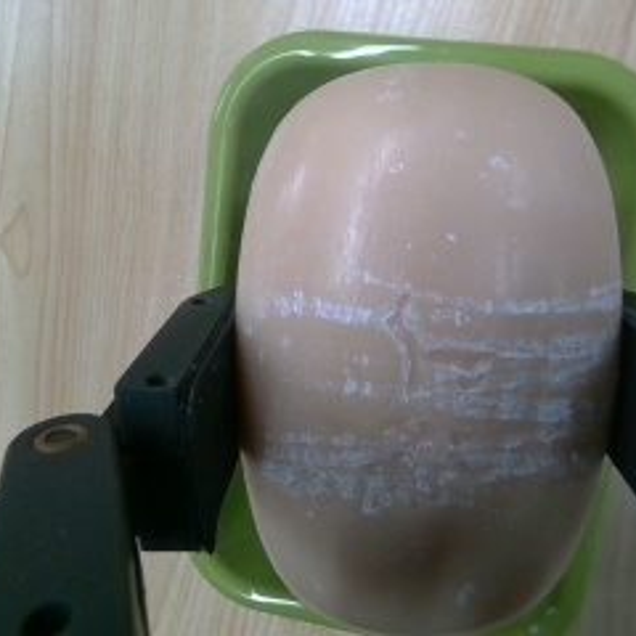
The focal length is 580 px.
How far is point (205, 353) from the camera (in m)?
0.08
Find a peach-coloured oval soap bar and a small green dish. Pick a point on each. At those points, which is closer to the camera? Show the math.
Peach-coloured oval soap bar: at (430, 292), depth ≈ 6.8 cm
Small green dish: at (300, 59), depth ≈ 11.7 cm
Depths: 6.8 < 11.7
Closer: peach-coloured oval soap bar
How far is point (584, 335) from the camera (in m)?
0.07
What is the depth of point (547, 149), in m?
0.07
